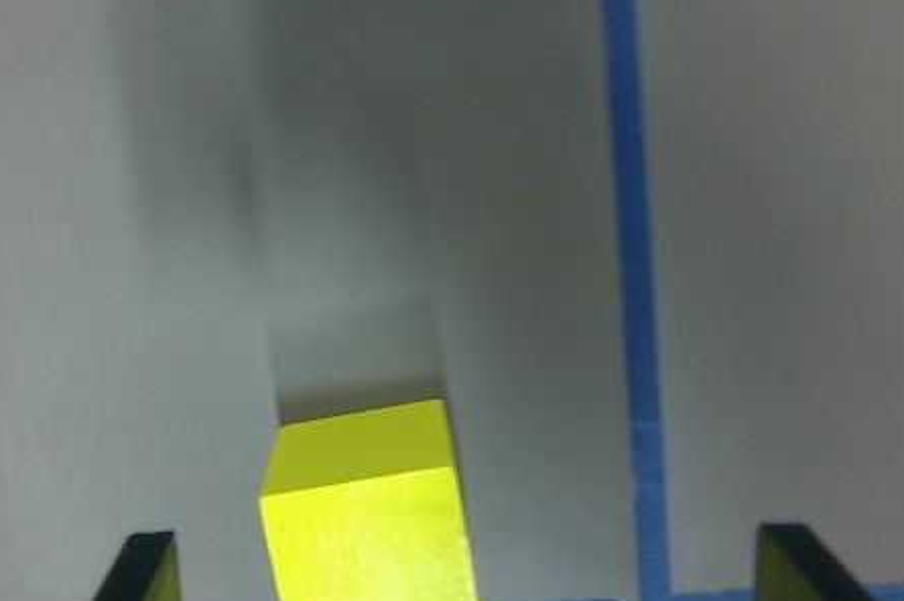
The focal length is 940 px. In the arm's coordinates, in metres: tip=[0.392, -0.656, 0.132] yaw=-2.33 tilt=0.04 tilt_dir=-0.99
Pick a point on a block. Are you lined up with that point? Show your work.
Block: at (362, 502)
Where the gripper would land: (429, 373)
Offset right in the image ~ -0.019 m
Offset up in the image ~ -0.021 m
Image right, in the arm's axes = (cos(yaw), sin(yaw)) = (cos(-2.33), sin(-2.33)) = (-0.688, -0.725)
Image up, in the arm's axes = (-sin(yaw), cos(yaw)) = (0.725, -0.688)
Move = offset right * image right + offset up * image up = -0.019 * (-0.688, -0.725) + (-0.021) * (0.725, -0.688) = (-0.002, 0.028) m
Target = tip + move = (0.392, -0.656) + (-0.002, 0.028) = (0.390, -0.628) m
Distance to move = sqrt((-0.002)**2 + 0.028**2) = 0.028 m
Lined up (within 0.02 m)? 0.028 >= 0.02, so no
